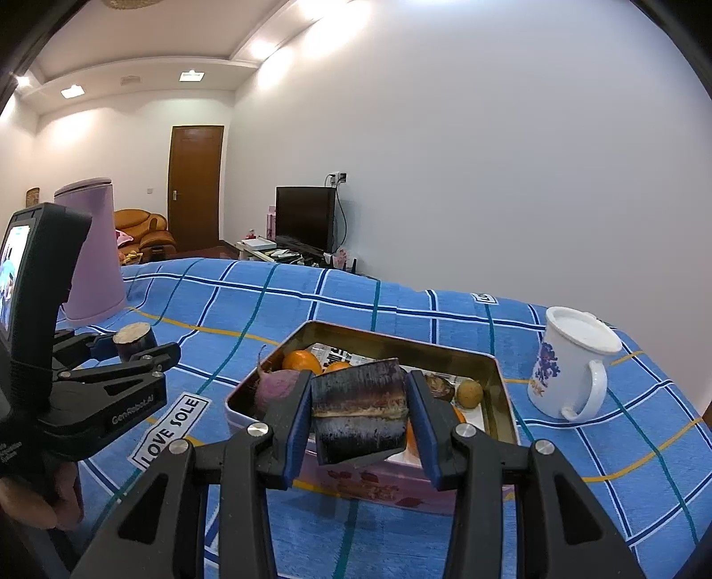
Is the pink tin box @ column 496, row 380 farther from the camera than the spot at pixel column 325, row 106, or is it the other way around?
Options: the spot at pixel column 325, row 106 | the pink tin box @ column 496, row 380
the spot at pixel column 325, row 106

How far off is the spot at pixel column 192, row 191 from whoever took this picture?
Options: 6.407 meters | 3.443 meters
3.443 meters

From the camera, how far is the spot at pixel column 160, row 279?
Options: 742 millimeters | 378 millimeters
378 millimeters

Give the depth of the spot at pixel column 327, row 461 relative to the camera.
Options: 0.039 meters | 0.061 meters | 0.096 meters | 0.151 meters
0.096 meters

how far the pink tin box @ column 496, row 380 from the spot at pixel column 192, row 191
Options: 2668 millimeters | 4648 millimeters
4648 millimeters

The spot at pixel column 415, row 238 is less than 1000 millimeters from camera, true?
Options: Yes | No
No

